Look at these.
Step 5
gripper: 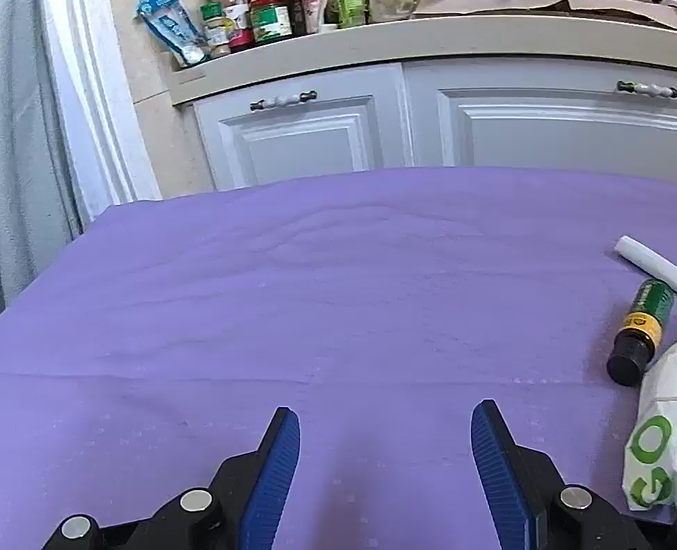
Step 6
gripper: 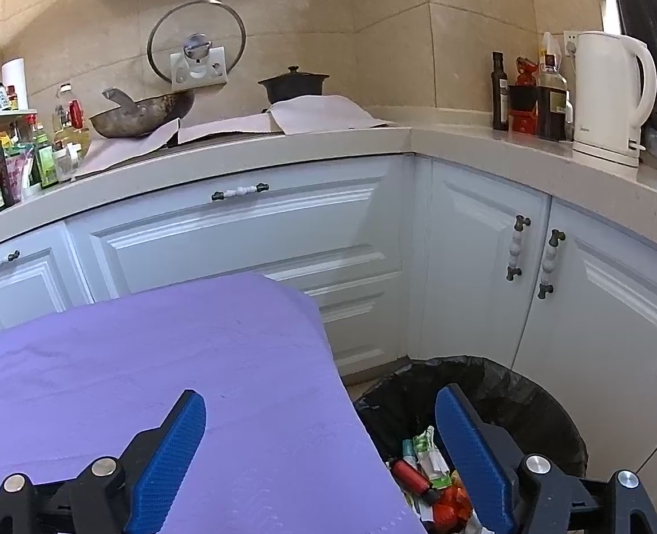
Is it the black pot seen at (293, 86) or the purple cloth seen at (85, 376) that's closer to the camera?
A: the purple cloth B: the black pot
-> A
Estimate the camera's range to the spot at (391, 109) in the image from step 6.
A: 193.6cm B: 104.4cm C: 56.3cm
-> B
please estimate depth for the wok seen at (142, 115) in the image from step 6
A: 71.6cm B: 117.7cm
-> A
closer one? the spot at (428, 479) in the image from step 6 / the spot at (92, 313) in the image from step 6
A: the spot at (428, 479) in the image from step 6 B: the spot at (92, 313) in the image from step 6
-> A
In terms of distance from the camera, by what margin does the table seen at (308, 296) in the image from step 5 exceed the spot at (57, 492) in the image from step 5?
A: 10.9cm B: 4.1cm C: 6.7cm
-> A
